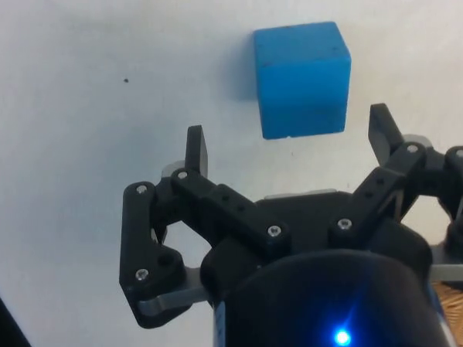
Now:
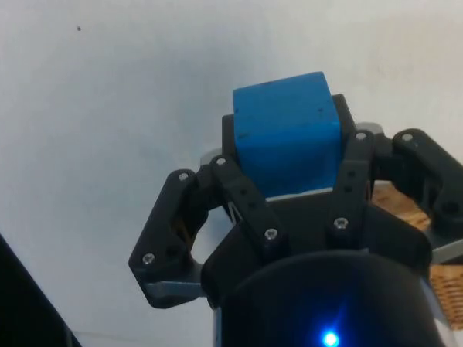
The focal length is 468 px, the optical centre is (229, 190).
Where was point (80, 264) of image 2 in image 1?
[79, 319]
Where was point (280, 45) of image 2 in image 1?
hidden
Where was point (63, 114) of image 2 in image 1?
[91, 168]
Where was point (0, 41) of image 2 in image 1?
[32, 88]
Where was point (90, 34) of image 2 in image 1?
[139, 89]
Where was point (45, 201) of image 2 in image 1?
[52, 254]
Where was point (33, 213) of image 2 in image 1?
[36, 266]
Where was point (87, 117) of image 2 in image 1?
[118, 173]
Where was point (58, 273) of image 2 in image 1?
[53, 327]
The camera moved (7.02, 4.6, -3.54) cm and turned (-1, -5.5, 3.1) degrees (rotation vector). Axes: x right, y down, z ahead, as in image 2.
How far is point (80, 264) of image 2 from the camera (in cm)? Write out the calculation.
Same point in image 1: (79, 319)
Lens distortion: small
Without the rotation = (79, 319) rotated by (1, 5.5, -3.1) degrees = (134, 314)
Parallax in x = 134 - 80 = 54 px
Pixels from centre = 134 - 229 = -95 px
Depth = (focal length · move right - pixels from centre · move ahead) / parallax = (468 · 7.02 - (-95) · (-3.54)) / 54 = (3285.36 - 336.3) / 54 = 2949.06 / 54 = 54.6 cm
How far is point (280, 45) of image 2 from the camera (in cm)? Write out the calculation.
Same point in image 1: hidden, so can't triangulate
Estimated depth ≈ 35.8 cm
